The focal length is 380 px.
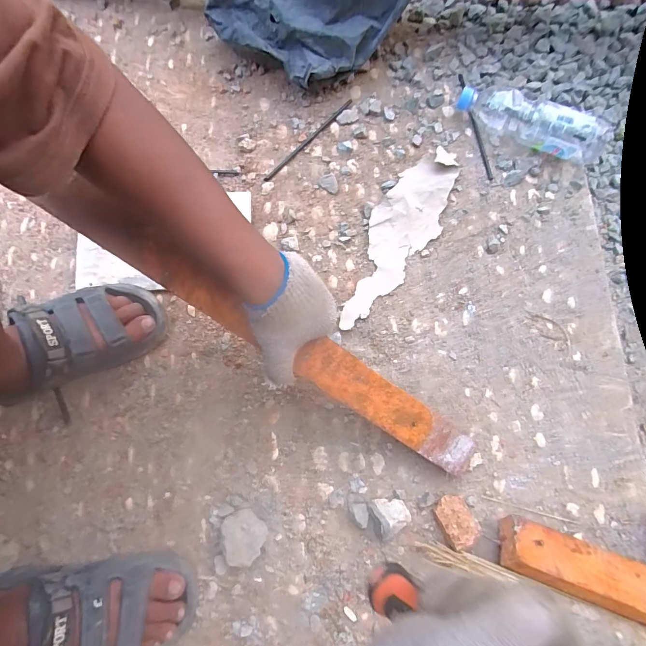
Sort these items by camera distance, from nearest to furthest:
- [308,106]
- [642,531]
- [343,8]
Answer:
[642,531] → [343,8] → [308,106]

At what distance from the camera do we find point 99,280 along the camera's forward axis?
57.1 cm

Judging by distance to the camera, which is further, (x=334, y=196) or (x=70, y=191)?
(x=334, y=196)

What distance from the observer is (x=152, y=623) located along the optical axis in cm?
44.7

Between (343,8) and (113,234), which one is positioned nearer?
(113,234)

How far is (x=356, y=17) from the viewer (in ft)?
1.89

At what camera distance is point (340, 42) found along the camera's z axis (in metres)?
0.58

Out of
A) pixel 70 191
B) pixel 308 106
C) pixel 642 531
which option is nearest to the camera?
pixel 70 191

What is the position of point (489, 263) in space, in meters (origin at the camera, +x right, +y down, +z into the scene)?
(0.262, -0.093, 0.596)

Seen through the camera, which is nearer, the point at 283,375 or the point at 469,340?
the point at 283,375

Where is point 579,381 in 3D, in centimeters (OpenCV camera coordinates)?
(37.8, 8.6, 55.9)

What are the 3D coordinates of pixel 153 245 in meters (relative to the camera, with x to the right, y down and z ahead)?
(-0.172, -0.079, 0.385)

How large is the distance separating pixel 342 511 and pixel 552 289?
45.8 centimetres

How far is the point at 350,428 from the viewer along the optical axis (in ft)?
1.77

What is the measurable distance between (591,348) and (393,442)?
1.096ft

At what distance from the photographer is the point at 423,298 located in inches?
22.96

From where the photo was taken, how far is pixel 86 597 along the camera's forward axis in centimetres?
42.4

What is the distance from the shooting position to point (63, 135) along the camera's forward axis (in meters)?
0.24

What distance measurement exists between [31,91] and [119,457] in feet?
1.48

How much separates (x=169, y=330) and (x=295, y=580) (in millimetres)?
387

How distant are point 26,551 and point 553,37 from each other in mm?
1141

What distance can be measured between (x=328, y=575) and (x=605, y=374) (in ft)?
1.60

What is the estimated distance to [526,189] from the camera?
2.052ft
